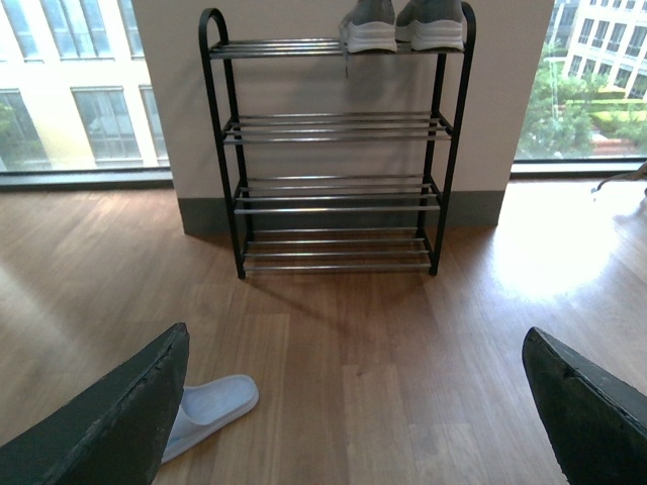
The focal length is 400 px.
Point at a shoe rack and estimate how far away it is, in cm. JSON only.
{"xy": [394, 192], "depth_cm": 111.4}
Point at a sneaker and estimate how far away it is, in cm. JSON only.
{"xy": [430, 24], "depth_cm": 64.1}
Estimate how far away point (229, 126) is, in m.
0.945
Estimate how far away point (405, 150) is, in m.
1.062
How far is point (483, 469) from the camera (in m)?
0.595
